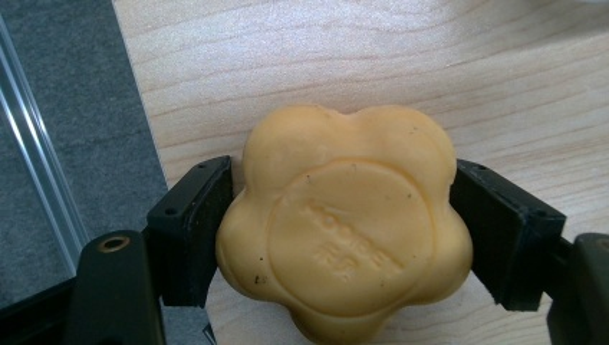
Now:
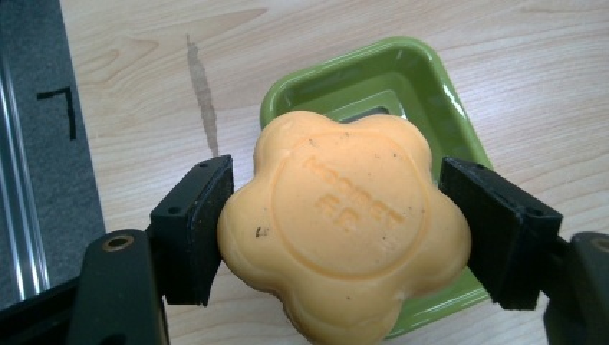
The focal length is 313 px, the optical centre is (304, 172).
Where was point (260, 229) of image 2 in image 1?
moved
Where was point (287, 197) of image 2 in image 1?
moved
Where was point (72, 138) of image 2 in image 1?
out of view
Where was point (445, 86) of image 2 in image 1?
out of view
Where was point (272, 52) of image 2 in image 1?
out of view
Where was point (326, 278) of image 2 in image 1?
moved
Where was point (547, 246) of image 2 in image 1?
on the gripper
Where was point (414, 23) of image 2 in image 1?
out of view
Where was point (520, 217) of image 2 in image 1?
on the gripper
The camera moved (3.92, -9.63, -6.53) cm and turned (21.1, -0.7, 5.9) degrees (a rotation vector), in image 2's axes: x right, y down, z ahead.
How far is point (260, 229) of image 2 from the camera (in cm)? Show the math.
Same point in image 1: it moved, so can't triangulate
Estimated depth ≈ 7.0 cm
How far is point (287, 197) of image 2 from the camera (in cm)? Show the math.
Same point in image 1: it moved, so can't triangulate
Estimated depth ≈ 7.1 cm
